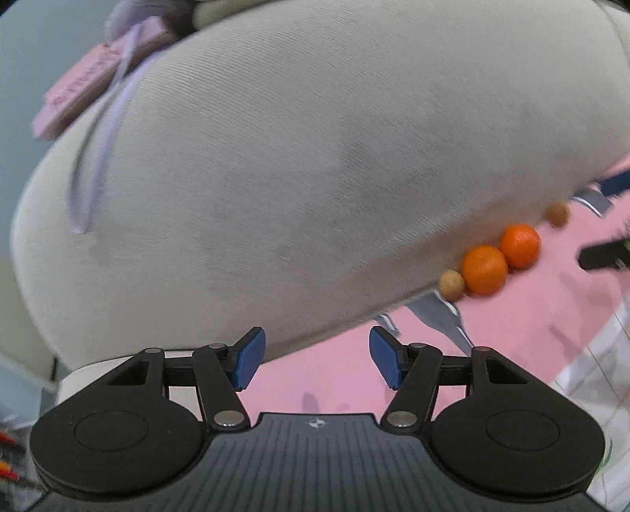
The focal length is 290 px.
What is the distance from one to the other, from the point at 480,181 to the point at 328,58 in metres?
0.162

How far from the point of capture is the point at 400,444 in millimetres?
52

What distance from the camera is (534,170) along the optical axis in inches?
8.63

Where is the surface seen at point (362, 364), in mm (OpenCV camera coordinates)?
(38, 83, 240)

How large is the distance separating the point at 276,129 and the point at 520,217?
0.248 m

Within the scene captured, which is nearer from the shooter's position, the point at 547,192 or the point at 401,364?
the point at 401,364

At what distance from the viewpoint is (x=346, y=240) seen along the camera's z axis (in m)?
0.239

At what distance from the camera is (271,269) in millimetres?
246

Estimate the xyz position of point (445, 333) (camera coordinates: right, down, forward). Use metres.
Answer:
(0.109, 0.056, 0.228)

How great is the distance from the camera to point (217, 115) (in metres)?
0.189

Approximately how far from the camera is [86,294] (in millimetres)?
234

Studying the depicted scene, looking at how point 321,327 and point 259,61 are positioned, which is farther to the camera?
point 321,327

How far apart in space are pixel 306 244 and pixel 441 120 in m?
0.150

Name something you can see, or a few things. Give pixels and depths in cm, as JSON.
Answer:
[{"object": "tangerines", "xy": [484, 270], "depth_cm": 23.1}]

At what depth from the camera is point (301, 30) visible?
170 millimetres

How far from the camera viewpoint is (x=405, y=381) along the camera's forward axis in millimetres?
77

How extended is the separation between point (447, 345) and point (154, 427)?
224 millimetres
